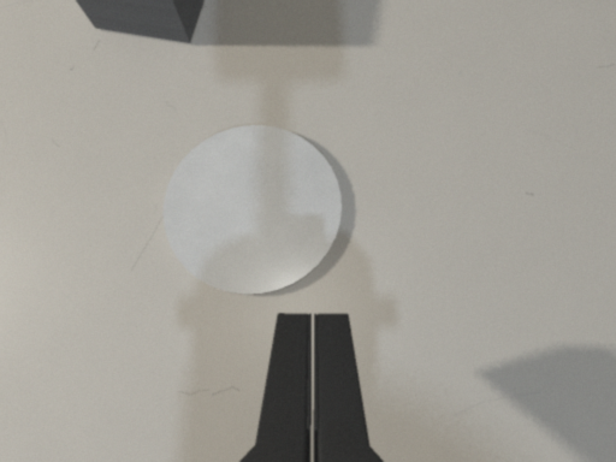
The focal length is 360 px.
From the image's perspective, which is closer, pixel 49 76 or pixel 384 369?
pixel 384 369

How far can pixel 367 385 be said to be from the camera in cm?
15.8

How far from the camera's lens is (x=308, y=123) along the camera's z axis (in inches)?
7.54

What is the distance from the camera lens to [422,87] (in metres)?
0.197

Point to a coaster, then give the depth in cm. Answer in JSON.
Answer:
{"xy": [252, 209], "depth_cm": 17.5}

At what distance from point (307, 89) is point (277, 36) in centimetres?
3.9

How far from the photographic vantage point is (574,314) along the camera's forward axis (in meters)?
0.166

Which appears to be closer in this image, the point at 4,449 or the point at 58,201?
the point at 4,449

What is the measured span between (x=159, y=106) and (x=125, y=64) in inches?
1.36

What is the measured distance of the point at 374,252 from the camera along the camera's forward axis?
17.3cm

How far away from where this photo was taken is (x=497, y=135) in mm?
190

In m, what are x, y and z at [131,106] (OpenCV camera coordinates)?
(-0.095, -0.067, 0.194)

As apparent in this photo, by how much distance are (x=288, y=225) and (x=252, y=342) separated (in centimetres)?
5.6

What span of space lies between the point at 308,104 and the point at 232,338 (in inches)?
4.97

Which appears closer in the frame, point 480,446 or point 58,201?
point 480,446

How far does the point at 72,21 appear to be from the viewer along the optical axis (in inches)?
8.20

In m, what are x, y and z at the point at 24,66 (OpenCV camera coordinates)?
(-0.158, -0.091, 0.200)

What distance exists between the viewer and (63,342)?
162 millimetres
